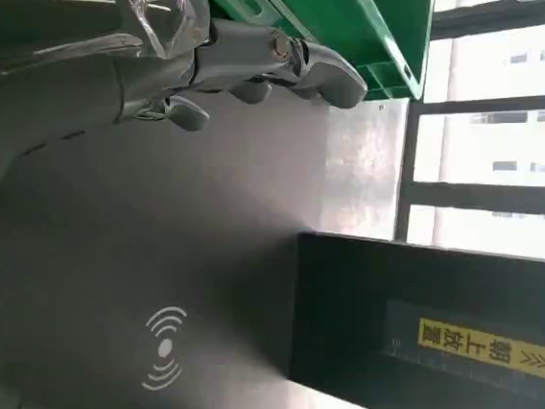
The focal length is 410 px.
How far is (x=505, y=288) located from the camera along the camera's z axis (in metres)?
0.279

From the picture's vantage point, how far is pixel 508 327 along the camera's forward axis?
276 mm

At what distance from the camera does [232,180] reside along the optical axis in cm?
29.6

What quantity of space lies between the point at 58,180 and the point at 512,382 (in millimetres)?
298

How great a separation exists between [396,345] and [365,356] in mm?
29

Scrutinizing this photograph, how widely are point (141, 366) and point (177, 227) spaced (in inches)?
3.21

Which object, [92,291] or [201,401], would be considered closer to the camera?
[92,291]

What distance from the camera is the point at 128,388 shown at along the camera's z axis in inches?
8.79

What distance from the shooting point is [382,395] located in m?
0.320

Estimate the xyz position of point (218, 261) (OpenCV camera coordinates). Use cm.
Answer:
(-3.8, 4.0, 28.6)

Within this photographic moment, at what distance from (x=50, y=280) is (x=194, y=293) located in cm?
10.2

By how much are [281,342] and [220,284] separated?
0.357ft

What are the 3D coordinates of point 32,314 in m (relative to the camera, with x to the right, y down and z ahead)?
(-0.103, 0.047, 0.174)

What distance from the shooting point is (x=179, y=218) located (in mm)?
251

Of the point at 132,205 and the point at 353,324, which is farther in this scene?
the point at 353,324

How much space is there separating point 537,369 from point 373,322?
0.363ft

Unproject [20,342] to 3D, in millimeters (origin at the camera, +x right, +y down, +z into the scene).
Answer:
(-107, 58, 171)

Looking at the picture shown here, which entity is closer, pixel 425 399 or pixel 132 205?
pixel 132 205

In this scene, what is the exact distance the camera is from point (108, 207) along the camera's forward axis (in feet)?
0.667

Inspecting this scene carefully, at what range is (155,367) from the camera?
241 millimetres

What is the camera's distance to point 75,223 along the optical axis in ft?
0.613
